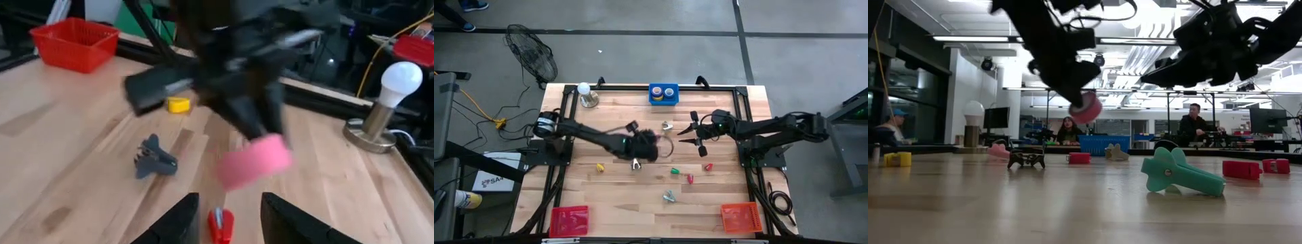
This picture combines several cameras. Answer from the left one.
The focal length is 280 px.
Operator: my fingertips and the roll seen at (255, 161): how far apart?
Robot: About 3 in from the roll seen at (255, 161).
